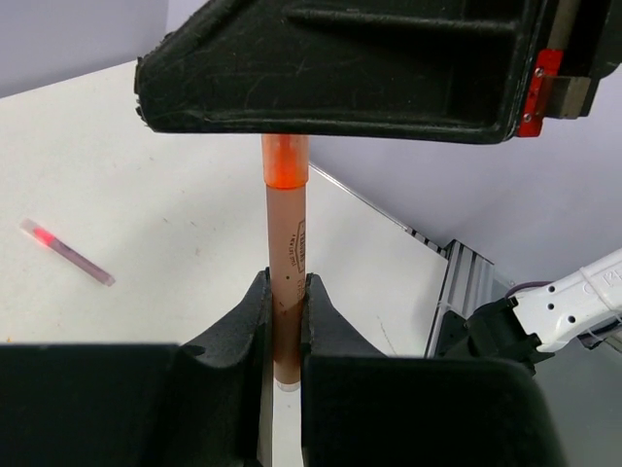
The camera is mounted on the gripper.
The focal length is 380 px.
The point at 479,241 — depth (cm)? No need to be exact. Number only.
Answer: 73
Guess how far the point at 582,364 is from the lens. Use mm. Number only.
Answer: 672
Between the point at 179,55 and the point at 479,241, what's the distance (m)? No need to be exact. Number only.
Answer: 0.75
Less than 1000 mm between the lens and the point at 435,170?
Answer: Yes
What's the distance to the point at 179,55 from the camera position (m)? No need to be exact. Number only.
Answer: 0.07
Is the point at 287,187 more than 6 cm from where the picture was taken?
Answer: Yes
